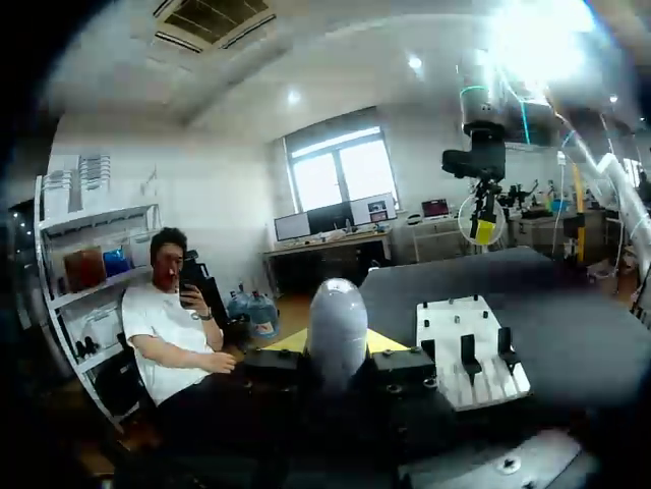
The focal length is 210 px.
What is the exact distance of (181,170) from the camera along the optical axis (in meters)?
1.81

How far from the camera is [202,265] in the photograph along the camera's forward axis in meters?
1.81

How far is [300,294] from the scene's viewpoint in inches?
119.82

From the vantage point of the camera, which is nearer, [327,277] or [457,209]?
[457,209]

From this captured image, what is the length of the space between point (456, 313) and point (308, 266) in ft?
10.06

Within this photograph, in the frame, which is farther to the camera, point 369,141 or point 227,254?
point 369,141

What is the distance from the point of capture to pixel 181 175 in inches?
71.28

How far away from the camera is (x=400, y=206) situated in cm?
282.0

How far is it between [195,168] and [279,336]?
6.858ft

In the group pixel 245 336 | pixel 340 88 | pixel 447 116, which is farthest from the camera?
pixel 447 116

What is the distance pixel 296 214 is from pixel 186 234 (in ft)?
5.08

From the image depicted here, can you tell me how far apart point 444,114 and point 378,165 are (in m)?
1.29

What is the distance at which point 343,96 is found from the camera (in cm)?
227.1

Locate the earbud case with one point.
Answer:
(336,311)

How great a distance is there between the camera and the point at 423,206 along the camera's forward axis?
259.5 cm

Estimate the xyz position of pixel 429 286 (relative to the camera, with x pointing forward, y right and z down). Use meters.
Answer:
(0.552, 0.264, 0.105)

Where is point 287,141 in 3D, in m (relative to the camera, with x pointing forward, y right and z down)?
(3.222, -0.806, -1.817)

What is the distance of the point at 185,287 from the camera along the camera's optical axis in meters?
0.68
